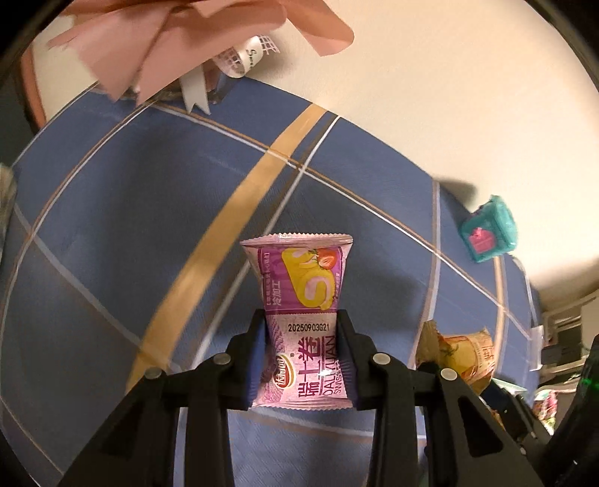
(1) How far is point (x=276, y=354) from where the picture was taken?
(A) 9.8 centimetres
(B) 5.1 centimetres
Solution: A
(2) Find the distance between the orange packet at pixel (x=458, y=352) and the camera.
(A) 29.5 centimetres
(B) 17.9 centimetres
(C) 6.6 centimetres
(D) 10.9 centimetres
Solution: D
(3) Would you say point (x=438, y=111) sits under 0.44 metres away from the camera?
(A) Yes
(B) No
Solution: A
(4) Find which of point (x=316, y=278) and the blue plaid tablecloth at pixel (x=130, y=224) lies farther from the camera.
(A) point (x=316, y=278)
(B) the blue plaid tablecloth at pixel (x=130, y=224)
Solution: B
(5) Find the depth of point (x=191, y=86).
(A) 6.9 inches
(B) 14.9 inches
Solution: A
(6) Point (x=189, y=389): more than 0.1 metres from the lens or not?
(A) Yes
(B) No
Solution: B
